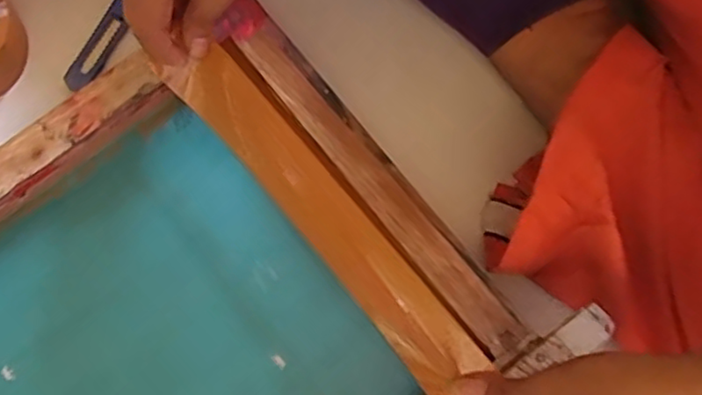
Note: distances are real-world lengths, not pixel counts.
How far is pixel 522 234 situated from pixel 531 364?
87 millimetres

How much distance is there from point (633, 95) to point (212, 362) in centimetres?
34.6

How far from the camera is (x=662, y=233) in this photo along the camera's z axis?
0.455 meters

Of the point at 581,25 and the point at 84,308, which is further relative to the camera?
the point at 581,25

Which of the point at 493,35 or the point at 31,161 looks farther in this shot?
the point at 493,35

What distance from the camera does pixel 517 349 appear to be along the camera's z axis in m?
0.461

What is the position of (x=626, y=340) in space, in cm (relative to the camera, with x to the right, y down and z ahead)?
(17.2, 9.4, 45.1)

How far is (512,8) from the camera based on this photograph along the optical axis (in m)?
0.514

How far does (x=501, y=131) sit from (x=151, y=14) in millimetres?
291

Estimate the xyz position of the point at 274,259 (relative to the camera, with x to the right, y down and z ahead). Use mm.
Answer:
(-62, 48, 487)

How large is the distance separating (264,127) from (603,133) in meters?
0.229

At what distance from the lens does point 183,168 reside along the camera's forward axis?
491 millimetres

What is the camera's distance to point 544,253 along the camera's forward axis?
47.6 cm

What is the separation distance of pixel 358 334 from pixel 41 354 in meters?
0.240

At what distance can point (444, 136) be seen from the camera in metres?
0.549

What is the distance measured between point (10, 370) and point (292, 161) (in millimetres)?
264

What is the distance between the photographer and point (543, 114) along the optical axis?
53.4 cm

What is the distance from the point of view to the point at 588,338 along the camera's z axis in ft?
1.497

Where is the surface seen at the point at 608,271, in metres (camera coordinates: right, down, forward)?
(0.165, 0.050, 0.463)

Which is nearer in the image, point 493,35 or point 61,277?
point 61,277

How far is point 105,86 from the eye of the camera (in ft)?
1.505
